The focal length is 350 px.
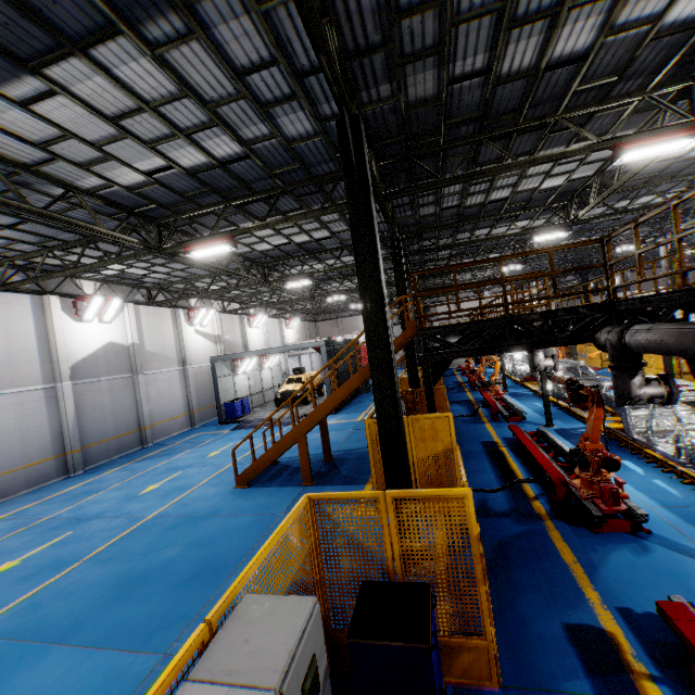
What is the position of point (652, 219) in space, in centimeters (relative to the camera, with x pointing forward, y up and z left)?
(2119, 778, -1857)

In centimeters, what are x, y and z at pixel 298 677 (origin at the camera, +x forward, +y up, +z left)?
(213, -202, 30)

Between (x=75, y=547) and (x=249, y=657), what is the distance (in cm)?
938

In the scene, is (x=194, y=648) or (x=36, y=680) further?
(x=36, y=680)

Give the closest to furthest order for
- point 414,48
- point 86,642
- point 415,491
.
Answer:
point 415,491 → point 86,642 → point 414,48

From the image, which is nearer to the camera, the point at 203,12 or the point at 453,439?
the point at 203,12

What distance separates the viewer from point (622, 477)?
8.34 metres

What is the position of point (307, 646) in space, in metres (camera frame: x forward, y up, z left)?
(2.30, -1.98, 0.26)

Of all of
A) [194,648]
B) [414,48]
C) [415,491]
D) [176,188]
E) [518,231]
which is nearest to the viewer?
[194,648]

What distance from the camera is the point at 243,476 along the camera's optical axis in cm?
1108

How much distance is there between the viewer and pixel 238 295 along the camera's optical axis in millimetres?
27938

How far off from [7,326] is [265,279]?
10.8 metres

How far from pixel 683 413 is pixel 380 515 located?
10.2 meters

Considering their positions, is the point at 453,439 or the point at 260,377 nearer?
the point at 453,439

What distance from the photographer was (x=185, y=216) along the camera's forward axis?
11.5 metres

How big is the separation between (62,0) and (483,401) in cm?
1954

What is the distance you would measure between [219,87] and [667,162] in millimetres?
15879

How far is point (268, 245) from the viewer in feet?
53.7

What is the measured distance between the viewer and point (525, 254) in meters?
7.54

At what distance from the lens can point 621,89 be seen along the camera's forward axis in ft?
27.2

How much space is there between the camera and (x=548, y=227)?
620 inches

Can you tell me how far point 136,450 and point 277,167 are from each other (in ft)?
54.9

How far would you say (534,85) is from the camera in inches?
299
